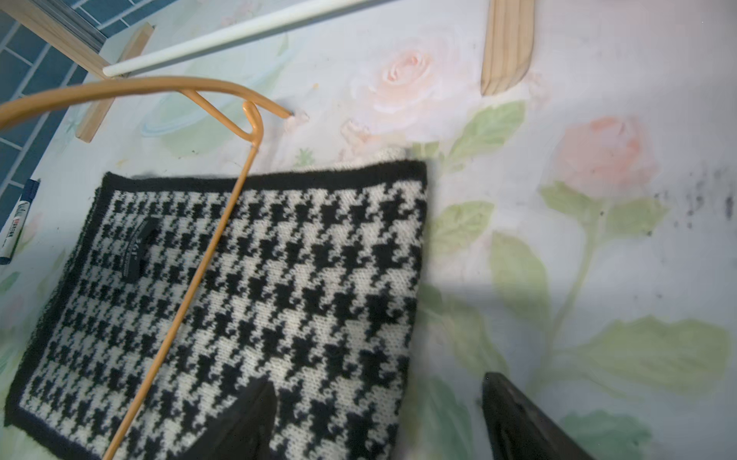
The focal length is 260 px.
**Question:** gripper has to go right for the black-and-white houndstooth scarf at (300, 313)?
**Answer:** No.

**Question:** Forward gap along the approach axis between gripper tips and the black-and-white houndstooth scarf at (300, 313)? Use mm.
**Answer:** 63

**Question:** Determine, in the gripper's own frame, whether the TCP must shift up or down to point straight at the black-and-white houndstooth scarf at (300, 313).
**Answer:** down

